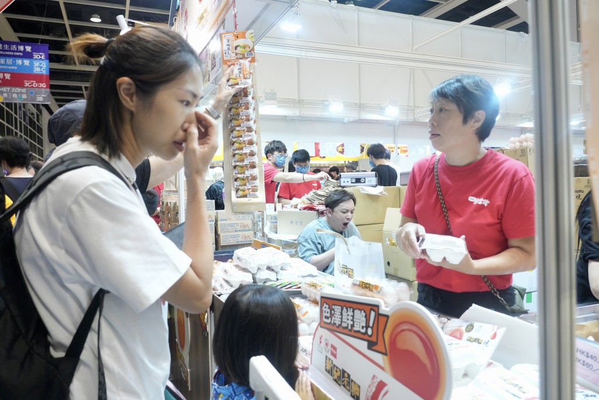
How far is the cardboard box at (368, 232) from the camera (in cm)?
482.4
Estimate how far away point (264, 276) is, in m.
2.36
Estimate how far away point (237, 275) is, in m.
2.26
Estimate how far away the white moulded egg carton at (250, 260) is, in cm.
237.9
